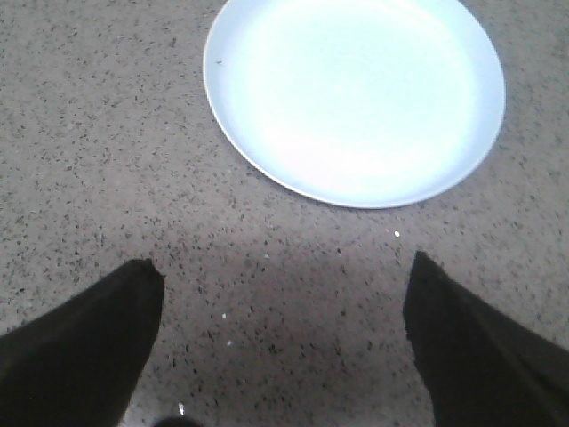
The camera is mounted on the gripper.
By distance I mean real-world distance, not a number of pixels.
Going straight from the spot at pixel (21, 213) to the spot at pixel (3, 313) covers 5.4 cm.
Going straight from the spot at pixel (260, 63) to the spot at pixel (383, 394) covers 21.3 cm.
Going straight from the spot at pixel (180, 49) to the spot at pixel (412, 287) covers 24.5 cm.
